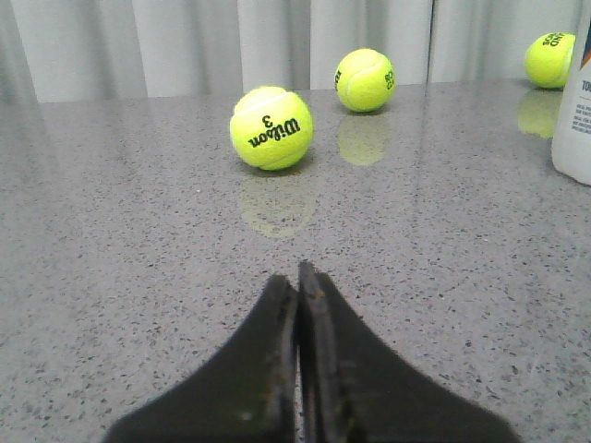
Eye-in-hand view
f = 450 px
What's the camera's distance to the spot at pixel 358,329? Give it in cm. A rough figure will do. 9 centimeters
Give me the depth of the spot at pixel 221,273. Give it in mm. 249 millimeters
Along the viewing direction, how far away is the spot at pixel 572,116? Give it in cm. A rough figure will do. 31 centimeters
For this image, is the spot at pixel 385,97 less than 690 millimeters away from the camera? yes
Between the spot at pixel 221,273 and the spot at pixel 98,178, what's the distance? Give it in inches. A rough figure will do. 8 inches
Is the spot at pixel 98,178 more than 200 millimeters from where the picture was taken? yes
